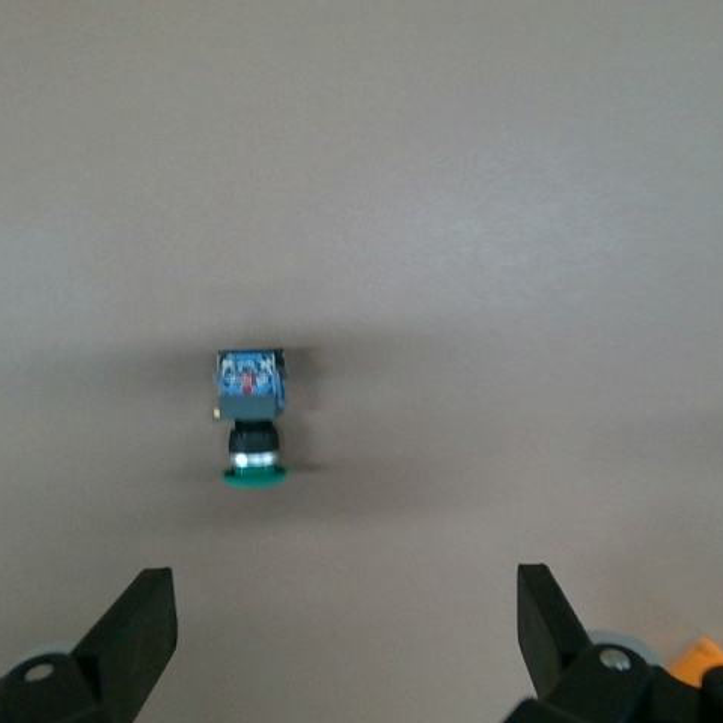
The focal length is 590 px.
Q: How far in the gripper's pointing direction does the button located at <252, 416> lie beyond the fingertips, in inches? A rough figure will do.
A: Approximately 7 inches.
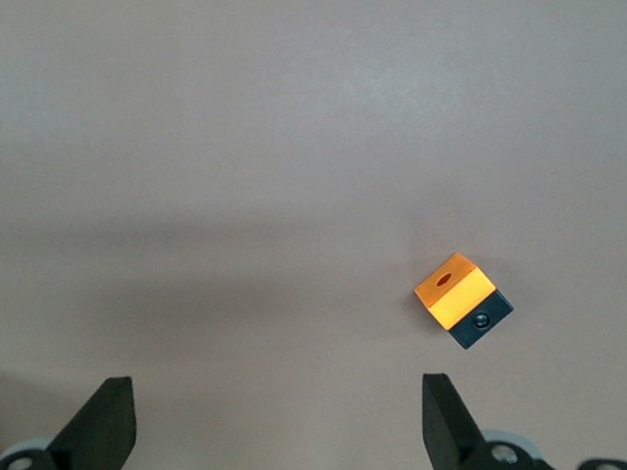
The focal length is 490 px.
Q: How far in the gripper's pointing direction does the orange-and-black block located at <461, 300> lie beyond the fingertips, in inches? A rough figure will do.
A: Approximately 14 inches.
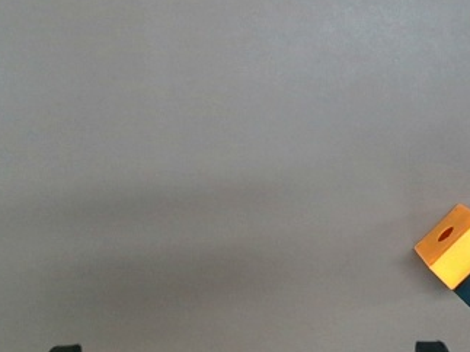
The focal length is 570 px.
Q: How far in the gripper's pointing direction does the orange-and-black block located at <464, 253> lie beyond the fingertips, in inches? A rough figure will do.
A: Approximately 15 inches.
